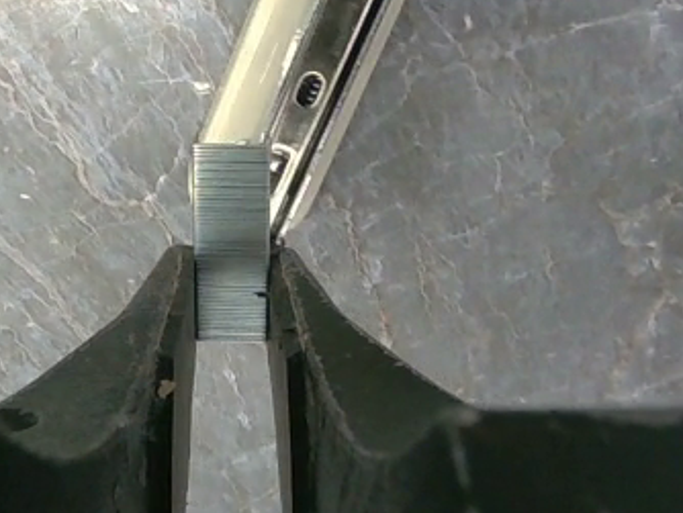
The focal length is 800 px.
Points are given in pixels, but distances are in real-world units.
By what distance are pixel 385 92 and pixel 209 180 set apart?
0.102 metres

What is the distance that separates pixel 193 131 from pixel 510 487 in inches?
7.88

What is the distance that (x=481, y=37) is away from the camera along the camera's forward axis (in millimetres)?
213

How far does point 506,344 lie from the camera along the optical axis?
10.94 inches

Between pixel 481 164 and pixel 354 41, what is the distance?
0.223 ft

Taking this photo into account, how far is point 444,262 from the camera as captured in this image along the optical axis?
256 mm

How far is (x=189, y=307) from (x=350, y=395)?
0.043m

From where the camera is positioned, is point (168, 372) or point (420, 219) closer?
point (168, 372)

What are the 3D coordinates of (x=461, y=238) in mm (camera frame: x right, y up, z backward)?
(36, 6, -251)

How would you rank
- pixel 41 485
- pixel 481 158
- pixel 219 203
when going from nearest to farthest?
pixel 41 485 < pixel 219 203 < pixel 481 158

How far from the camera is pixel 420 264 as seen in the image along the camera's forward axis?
256mm

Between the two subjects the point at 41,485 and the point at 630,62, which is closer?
the point at 41,485

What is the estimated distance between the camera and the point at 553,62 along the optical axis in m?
0.218

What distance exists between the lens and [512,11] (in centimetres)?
20.9

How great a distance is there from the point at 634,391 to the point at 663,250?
0.060m

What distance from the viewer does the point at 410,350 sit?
10.91 inches

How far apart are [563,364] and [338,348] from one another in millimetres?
201

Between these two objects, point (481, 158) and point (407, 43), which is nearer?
point (407, 43)

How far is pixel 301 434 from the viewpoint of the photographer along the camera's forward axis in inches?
3.34

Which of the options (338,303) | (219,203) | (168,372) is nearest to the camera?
(168,372)

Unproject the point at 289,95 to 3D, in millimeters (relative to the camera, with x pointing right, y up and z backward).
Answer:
(-13, 39, -190)

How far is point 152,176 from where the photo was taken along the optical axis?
0.232m

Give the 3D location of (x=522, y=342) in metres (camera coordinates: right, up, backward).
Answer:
(0.059, -0.027, -0.278)
